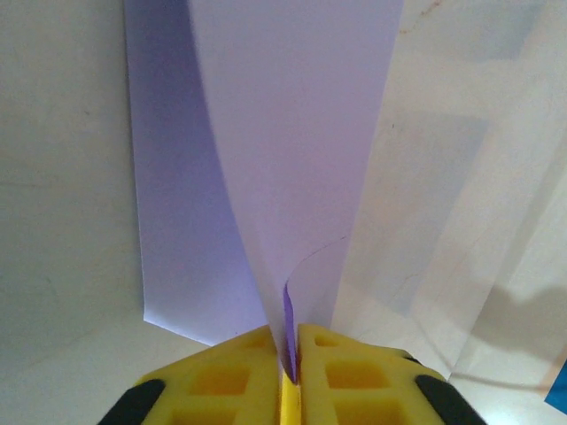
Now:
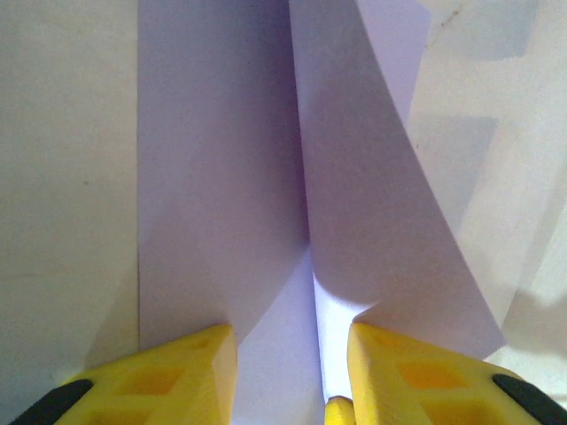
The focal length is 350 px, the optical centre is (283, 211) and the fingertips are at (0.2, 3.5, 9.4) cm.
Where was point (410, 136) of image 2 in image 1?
[381, 122]
